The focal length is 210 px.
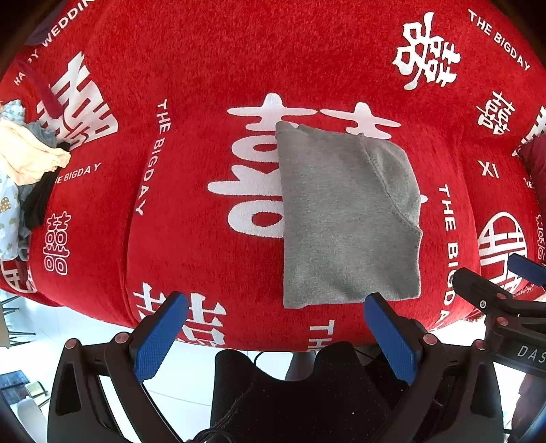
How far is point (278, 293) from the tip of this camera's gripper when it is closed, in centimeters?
19.1

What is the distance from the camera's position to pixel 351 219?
27.3 cm

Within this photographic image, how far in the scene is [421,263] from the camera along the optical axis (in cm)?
30.4

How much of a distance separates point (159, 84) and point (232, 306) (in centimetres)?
48.0

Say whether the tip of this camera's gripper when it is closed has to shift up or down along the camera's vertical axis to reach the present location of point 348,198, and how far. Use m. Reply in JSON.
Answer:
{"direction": "up", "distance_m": 0.081}

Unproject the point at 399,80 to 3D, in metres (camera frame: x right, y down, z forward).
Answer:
(0.266, -0.321, 0.302)

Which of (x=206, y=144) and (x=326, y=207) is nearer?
(x=326, y=207)

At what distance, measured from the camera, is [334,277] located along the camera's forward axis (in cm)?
27.0

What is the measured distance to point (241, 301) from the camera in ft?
1.036

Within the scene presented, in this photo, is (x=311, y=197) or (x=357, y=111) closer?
(x=311, y=197)

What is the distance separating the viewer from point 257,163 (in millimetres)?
357

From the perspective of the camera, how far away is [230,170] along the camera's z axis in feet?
1.171

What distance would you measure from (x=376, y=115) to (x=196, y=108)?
0.404 m

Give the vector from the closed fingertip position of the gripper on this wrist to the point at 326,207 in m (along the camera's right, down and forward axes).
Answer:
(0.070, -0.067, 0.145)

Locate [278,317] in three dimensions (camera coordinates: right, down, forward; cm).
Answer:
(0.7, 13.5, 31.3)

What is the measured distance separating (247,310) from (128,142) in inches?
19.64

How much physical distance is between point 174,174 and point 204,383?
111.0 centimetres

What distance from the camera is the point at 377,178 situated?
27.8cm

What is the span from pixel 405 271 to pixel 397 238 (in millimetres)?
49

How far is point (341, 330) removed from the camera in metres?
0.311

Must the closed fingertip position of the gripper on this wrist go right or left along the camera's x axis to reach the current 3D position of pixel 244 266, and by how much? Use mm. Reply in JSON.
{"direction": "left", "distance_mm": 46}

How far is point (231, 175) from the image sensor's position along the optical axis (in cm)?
35.4

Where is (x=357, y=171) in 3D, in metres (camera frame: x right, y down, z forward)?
(0.121, -0.088, 0.284)

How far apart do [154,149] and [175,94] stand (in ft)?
0.450
